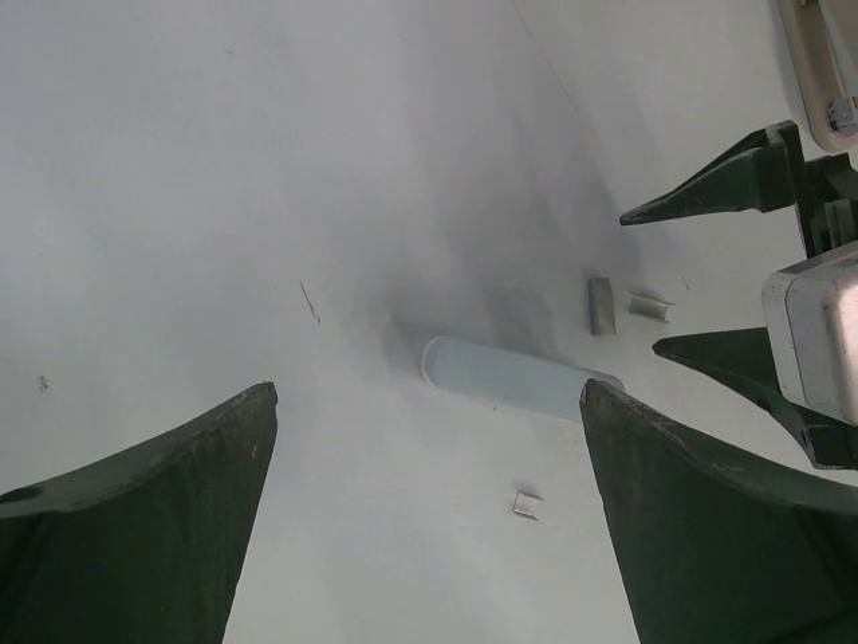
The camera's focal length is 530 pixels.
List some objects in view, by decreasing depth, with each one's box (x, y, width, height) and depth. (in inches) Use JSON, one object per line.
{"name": "beige plastic tray", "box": [779, 0, 79, 153], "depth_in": 14.0}
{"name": "small metal piece", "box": [629, 294, 44, 29], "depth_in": 13.1}
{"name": "small metal piece", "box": [589, 278, 28, 57], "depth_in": 12.8}
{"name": "small metal piece", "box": [512, 491, 32, 30], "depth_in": 12.2}
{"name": "light blue cylinder", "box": [421, 337, 204, 84], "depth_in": 10.5}

